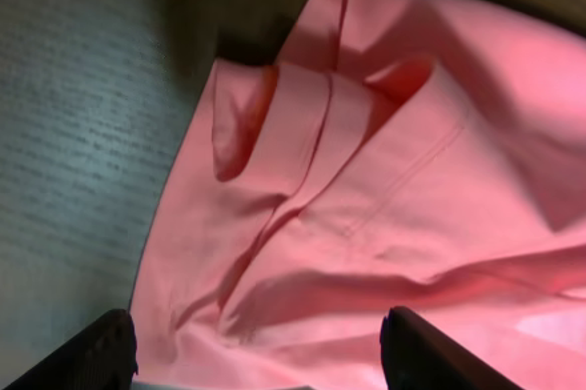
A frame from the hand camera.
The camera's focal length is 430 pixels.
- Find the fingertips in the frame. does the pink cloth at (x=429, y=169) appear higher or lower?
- higher
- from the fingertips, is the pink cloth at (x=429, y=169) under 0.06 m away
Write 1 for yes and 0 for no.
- 0
